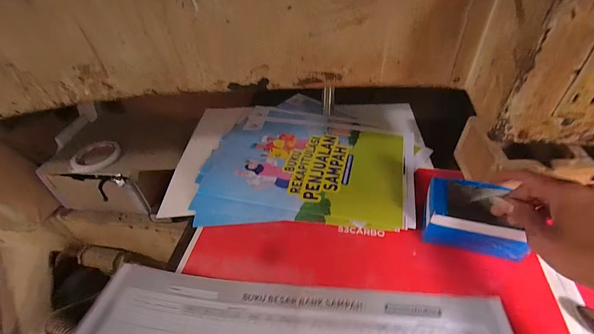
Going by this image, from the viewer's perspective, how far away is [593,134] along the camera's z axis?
0.828 feet

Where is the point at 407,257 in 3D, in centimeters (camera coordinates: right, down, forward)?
(14.3, 11.8, 38.5)

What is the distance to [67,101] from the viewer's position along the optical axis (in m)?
0.445

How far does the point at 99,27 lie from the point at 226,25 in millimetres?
164

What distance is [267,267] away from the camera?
0.393m

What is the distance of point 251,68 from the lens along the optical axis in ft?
1.203

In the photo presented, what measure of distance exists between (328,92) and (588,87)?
37.4cm

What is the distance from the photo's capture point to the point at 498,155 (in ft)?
1.304

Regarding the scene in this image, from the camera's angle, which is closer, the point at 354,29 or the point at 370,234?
the point at 354,29

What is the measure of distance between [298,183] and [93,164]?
484 mm

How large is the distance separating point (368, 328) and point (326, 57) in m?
0.306

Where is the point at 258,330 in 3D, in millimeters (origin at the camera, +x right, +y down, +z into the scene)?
(-43, 182, 331)

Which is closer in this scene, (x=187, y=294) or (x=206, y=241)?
(x=187, y=294)

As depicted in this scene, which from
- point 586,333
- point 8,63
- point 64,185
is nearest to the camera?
point 586,333

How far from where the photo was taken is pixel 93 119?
2.610 feet

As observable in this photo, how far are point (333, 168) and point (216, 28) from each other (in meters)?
0.271

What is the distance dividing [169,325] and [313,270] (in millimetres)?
175

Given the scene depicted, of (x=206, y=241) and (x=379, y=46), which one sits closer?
(x=379, y=46)

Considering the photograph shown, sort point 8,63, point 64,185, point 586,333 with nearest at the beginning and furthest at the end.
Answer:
point 586,333
point 8,63
point 64,185

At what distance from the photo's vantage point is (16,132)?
27.89 inches

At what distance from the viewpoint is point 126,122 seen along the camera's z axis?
34.41 inches

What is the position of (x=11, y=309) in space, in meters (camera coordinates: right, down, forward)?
(-0.892, 0.447, 0.931)

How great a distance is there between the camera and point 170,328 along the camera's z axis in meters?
0.322
